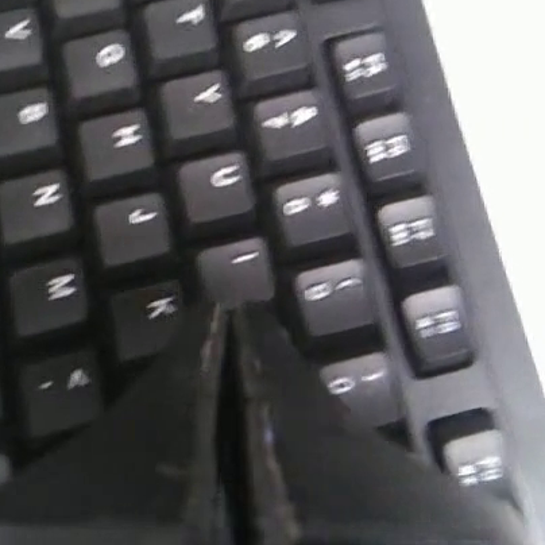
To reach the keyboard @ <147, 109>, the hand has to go left.
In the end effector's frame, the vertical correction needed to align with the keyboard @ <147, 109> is 4.0 cm up.
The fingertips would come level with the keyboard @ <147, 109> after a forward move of 4.4 cm.
